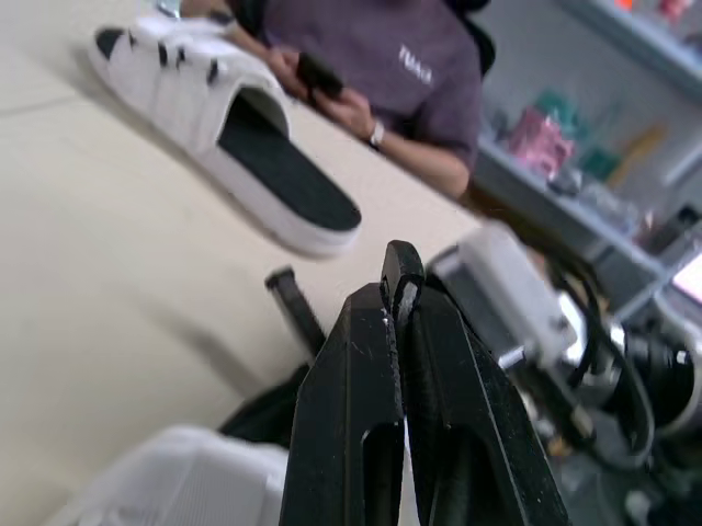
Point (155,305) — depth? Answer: ~21.7 cm
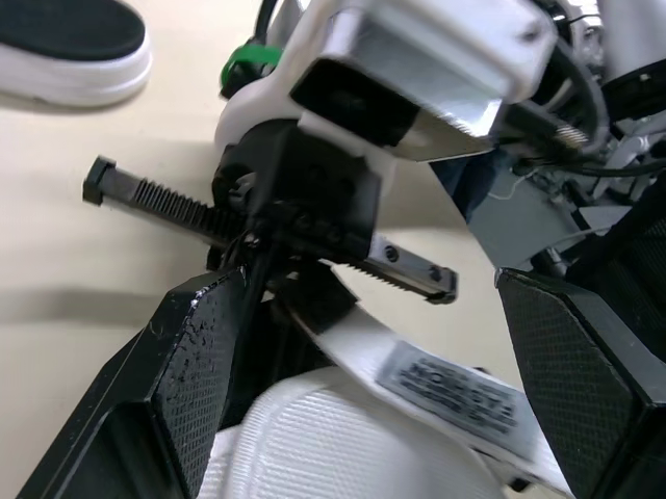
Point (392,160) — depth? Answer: ~12.6 cm
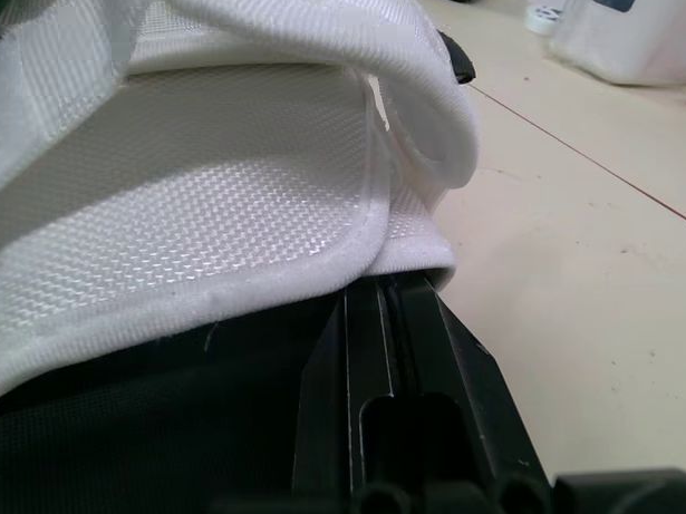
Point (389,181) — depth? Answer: ~8.5 cm
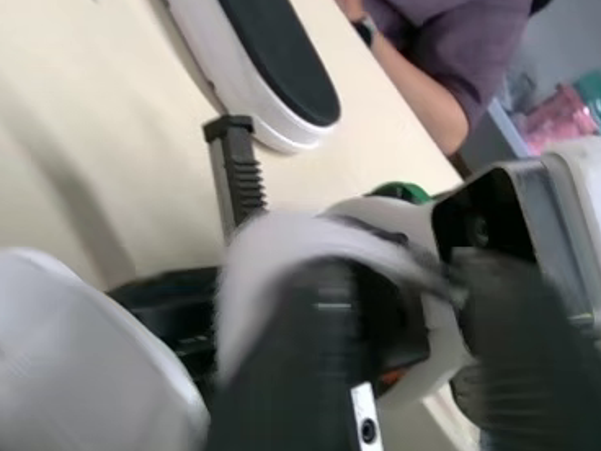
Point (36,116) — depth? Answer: ~20.6 cm
